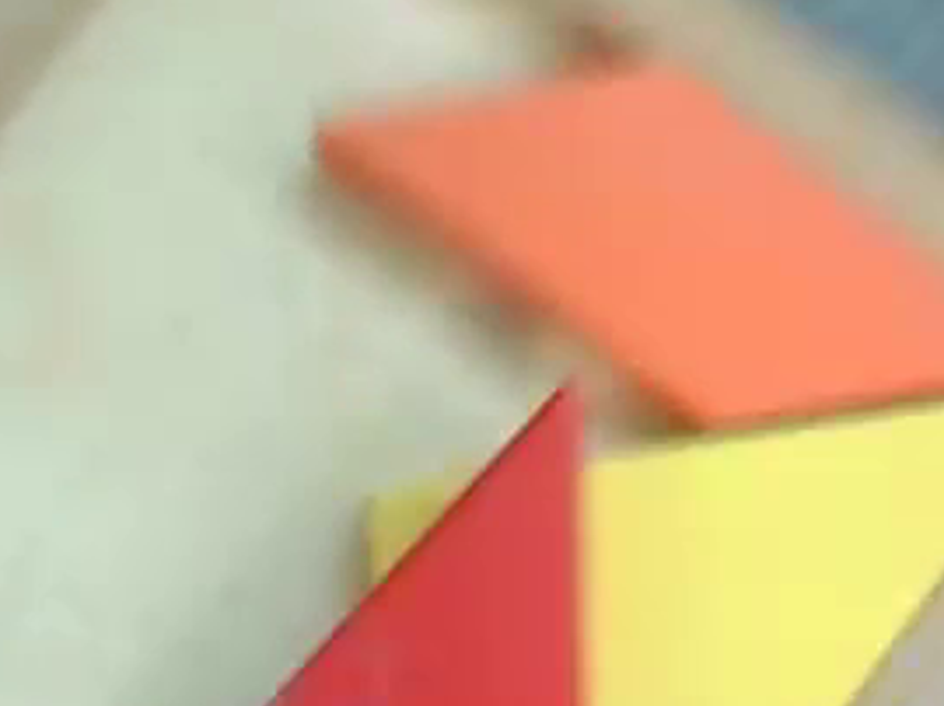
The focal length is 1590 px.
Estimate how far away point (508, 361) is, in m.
0.18
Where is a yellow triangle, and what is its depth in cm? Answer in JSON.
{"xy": [784, 578], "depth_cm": 17.5}
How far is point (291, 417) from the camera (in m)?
0.18
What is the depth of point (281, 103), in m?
0.19
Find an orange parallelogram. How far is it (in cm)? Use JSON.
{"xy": [683, 225], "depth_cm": 18.1}
